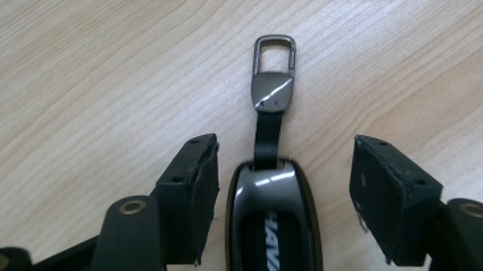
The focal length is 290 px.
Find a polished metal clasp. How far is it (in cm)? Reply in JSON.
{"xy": [273, 83], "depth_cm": 13.8}
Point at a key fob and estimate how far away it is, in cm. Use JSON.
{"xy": [273, 249], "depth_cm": 12.1}
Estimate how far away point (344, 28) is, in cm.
14.9
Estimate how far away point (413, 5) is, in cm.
14.5
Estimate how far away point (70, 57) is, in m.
0.17
